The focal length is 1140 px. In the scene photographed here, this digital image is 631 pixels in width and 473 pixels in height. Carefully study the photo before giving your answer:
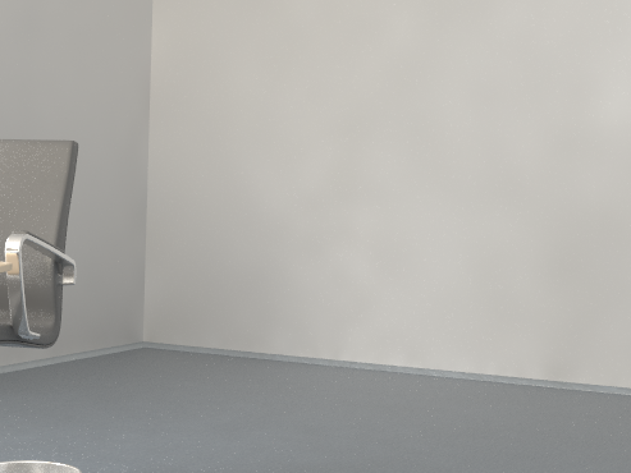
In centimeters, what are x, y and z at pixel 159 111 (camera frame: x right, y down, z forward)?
(-93, -75, 675)

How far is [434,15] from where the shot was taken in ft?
19.9

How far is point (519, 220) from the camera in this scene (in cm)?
590

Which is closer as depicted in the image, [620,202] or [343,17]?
[620,202]

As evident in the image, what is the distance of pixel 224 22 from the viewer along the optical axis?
21.5 feet

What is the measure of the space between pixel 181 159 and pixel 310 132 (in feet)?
2.77

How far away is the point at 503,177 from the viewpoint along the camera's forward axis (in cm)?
593

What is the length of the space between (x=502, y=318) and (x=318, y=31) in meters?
1.88

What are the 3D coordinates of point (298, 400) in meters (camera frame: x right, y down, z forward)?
(-0.08, 0.74, 5.11)

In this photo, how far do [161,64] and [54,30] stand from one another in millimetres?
969

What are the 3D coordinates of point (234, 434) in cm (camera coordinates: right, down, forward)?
(-31, 75, 431)

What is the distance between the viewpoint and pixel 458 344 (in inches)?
237

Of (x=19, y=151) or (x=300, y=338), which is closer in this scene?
(x=19, y=151)

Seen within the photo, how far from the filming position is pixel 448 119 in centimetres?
604

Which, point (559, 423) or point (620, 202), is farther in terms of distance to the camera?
point (620, 202)

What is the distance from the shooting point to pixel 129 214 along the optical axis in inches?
260

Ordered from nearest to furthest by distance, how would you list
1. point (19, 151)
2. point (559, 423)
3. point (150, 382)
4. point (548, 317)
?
point (19, 151)
point (559, 423)
point (150, 382)
point (548, 317)

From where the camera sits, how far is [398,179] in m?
6.15

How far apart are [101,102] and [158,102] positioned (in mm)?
510

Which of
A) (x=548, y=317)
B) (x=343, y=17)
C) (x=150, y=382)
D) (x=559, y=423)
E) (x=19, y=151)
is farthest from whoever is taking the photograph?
(x=343, y=17)

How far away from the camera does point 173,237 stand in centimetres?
672

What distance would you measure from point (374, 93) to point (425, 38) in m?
0.40

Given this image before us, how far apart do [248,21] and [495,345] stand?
2300 mm
